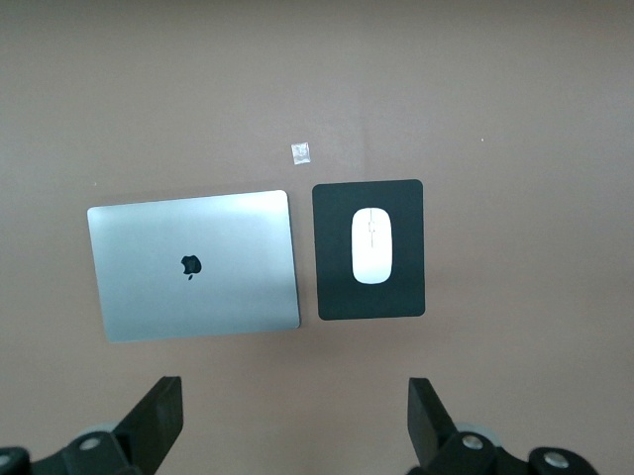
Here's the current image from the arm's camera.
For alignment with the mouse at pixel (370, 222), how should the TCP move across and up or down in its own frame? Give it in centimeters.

8.5 cm right; 5.5 cm up

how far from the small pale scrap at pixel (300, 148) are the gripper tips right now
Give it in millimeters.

445 mm

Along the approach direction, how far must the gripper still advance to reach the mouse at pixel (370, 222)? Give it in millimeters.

413 mm

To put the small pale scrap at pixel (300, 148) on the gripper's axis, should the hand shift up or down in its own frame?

up

